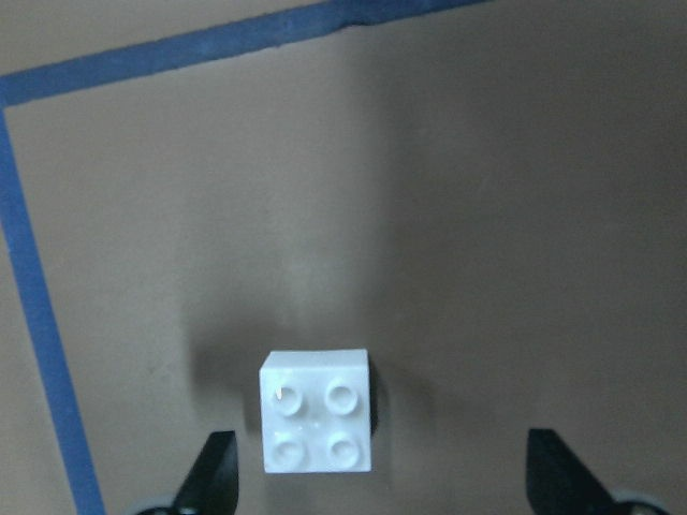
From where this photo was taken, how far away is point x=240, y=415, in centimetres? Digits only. 16.9
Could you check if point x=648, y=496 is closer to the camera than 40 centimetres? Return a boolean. true
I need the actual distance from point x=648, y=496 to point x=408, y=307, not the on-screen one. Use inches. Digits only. 4.1
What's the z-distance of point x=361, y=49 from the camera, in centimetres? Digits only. 15.4
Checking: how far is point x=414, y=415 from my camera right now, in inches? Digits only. 6.5
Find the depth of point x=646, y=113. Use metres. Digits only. 0.154
